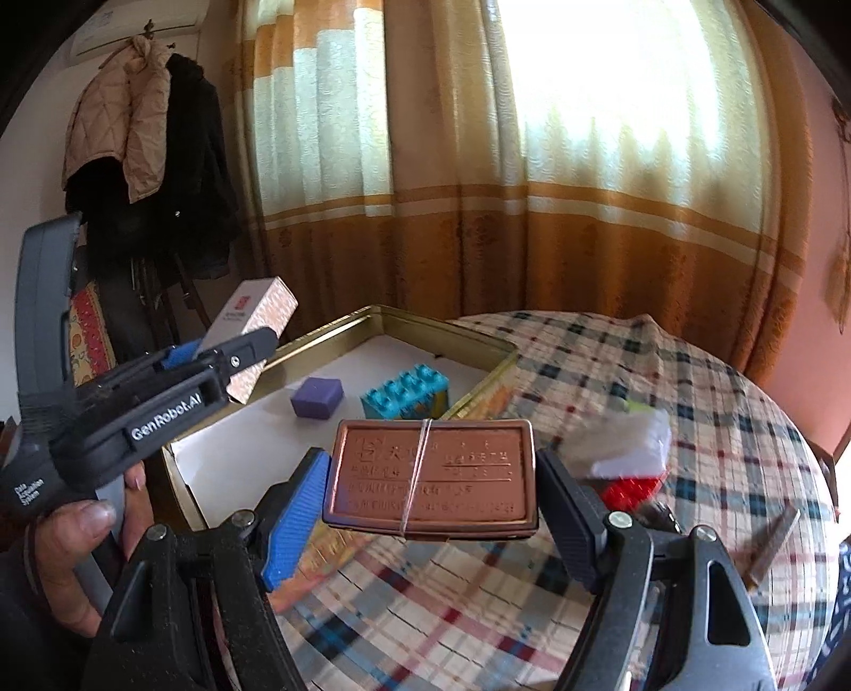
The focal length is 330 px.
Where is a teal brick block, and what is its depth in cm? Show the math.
Location: (403, 396)
Endpoints: (364, 392), (447, 391)
Span in the image = √((447 - 364)² + (392 - 391)²) = 83 px
True span ≈ 6.5 cm
Distance = focal length · true span / span in the image = 330 · 6.5 / 83 = 25.8 cm
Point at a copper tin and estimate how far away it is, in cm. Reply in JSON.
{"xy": [431, 472], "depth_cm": 10.7}
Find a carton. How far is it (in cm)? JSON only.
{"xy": [249, 324], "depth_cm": 16.8}
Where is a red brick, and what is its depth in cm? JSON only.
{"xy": [632, 488], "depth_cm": 17.9}
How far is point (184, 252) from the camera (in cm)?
91.4
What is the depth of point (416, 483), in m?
0.10
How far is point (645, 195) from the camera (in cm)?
47.8
